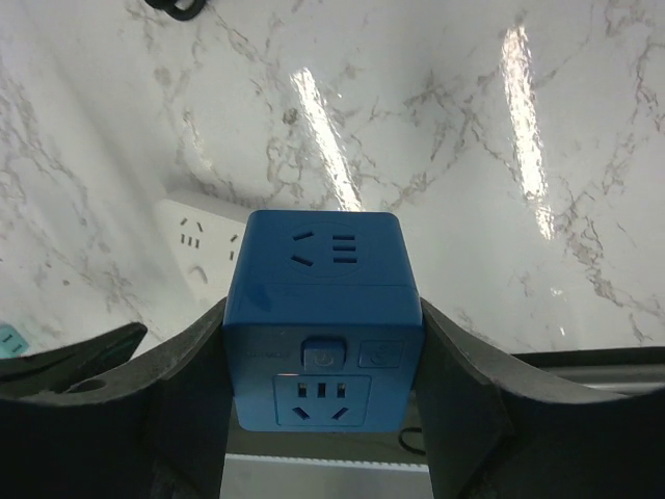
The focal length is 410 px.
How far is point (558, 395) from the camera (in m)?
0.062
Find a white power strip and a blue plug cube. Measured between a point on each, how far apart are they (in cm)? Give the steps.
White power strip: at (202, 228), depth ≈ 30.1 cm
Blue plug cube: at (324, 332), depth ≈ 11.6 cm
Difference in the image plane ≈ 10.2 cm
Depth difference = 30.1 - 11.6 = 18.5 cm
Total distance = √(difference in the image plane² + depth difference²) = √(10.2² + 18.5²) = 21.1 cm
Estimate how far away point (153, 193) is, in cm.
34.0
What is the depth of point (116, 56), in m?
0.284
